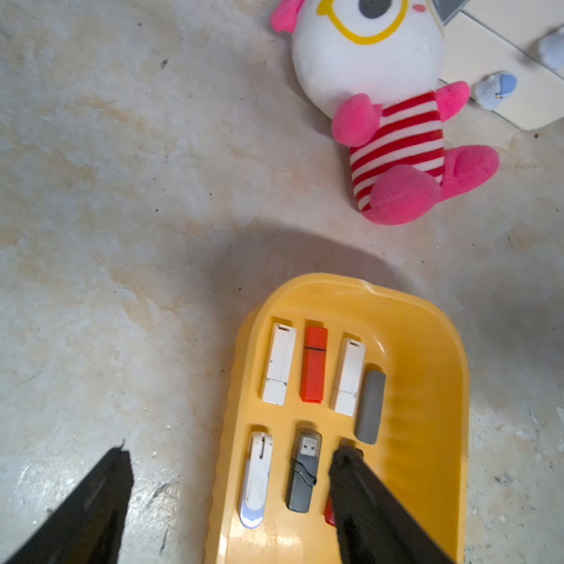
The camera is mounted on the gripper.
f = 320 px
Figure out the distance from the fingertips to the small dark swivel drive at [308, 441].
approx 0.16 meters
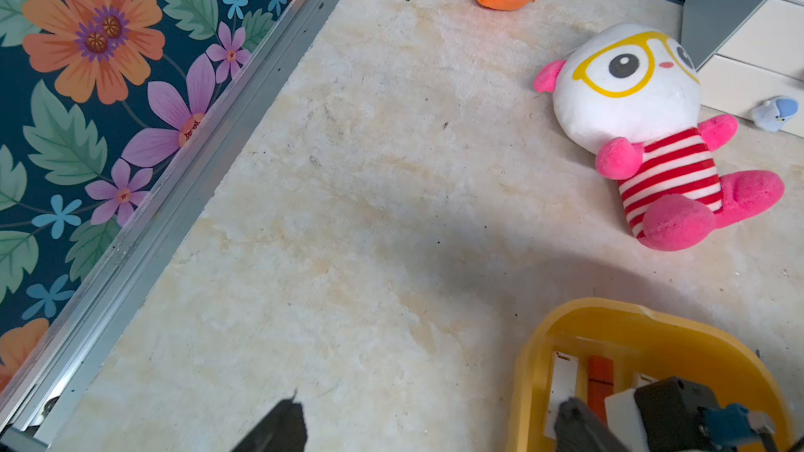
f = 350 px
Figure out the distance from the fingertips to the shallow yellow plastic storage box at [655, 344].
approx 0.23 meters
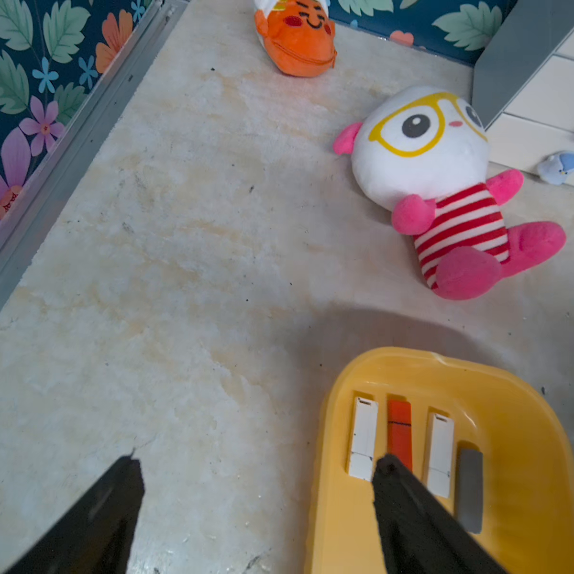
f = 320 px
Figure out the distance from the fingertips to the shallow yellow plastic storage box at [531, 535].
approx 0.24 meters
